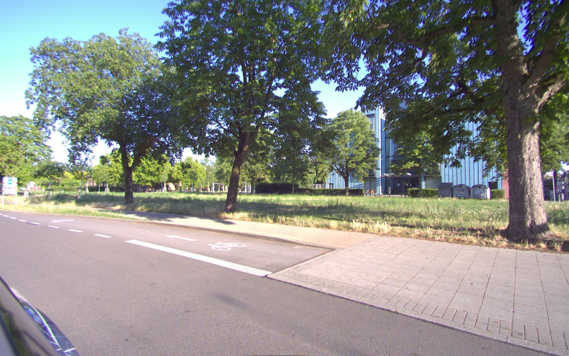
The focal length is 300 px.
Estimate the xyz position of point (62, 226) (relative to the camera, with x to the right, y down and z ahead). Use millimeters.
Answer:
(-8422, 1847, 11460)

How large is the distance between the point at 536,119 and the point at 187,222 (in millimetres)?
10540

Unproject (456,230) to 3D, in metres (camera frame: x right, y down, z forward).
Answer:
(4.40, 1.31, 7.39)

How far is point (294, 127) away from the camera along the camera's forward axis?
1149 centimetres

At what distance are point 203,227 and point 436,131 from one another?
990cm

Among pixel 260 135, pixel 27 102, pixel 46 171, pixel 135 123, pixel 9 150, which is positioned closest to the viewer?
pixel 260 135

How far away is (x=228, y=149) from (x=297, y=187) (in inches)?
1356

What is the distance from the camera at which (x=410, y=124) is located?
39.0 feet

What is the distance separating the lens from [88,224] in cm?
1184

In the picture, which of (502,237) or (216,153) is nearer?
(502,237)

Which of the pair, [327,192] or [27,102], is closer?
[27,102]

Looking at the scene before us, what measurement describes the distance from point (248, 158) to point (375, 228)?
9.27 meters

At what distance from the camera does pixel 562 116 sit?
6748 mm

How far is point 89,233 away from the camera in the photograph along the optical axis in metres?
9.34

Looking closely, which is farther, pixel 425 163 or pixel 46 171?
pixel 46 171

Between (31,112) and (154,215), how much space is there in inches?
350

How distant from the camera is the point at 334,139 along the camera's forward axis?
1251 centimetres

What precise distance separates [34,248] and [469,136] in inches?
601

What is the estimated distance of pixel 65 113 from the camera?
54.1ft

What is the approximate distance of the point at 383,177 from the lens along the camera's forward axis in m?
47.7

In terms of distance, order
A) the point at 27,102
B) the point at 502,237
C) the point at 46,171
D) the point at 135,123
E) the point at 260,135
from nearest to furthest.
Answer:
the point at 502,237 < the point at 260,135 < the point at 135,123 < the point at 27,102 < the point at 46,171

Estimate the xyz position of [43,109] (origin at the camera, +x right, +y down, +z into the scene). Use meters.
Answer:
(-12.68, -3.49, 15.84)

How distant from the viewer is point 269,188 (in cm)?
5272
